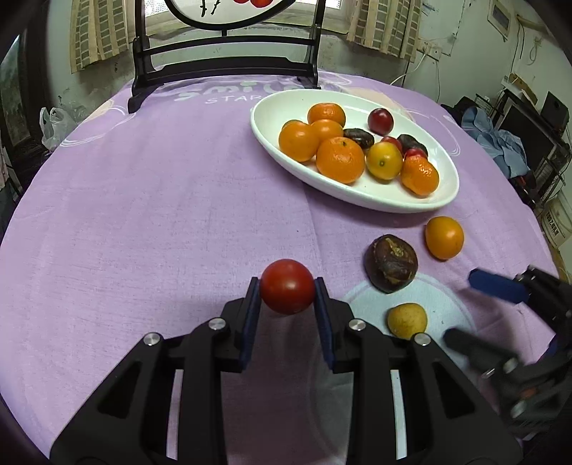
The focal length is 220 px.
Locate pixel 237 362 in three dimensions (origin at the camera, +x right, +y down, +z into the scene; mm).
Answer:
(-17, 47, 65)

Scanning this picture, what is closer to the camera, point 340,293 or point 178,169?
point 340,293

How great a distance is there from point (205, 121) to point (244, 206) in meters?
0.157

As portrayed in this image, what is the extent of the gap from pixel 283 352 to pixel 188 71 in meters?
0.466

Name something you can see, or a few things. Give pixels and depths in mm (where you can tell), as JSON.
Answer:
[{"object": "dish", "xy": [358, 197], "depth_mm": 149}, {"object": "dark wooden stand", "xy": [222, 68], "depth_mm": 329}, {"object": "purple cloth", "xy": [143, 197], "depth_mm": 165}, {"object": "white plastic bag", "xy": [54, 125]}, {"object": "red cherry tomato", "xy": [287, 286], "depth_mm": 105}]

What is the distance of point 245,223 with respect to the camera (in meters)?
0.162

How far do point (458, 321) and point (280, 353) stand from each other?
5.79 inches

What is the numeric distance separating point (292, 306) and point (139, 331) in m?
0.098

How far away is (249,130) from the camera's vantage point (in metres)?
0.238

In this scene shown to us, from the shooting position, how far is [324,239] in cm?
16.1

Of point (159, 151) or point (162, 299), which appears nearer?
point (162, 299)

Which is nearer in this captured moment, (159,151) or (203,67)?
(159,151)

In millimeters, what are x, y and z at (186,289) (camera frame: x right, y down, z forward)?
(-64, 40, 126)

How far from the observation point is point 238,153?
8.28 inches

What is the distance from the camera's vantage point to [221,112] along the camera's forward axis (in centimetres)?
26.1

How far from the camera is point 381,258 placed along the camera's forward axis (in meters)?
0.136

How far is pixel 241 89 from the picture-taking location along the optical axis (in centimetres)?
32.2

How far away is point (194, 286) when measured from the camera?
128 mm
